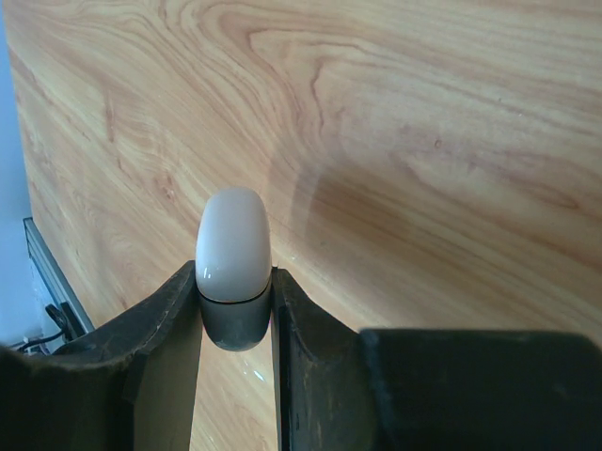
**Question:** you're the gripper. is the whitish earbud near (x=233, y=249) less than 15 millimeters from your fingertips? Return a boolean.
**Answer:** False

